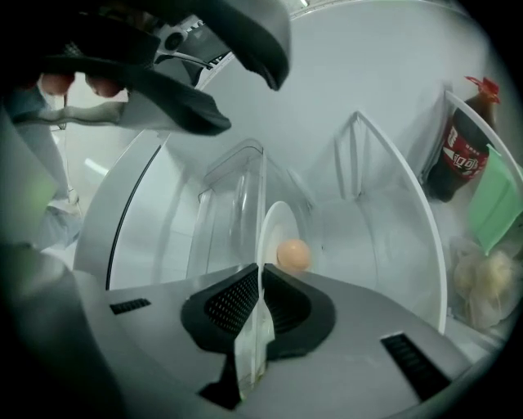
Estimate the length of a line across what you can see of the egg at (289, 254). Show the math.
Physical size ≈ 3.7 cm
Endpoints: (277, 254), (310, 254)
Apparent size = 310 − 277 = 33 px
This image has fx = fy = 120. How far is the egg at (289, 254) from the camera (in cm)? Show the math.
Distance = focal length × physical size ÷ apparent size = 120 × 3.7 ÷ 33 = 13.5 cm
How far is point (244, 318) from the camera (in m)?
0.06
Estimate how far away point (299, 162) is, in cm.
23.8
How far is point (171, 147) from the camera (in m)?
0.20
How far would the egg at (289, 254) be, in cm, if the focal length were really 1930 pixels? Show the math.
Distance = focal length × physical size ÷ apparent size = 1930 × 3.7 ÷ 33 = 216.4 cm
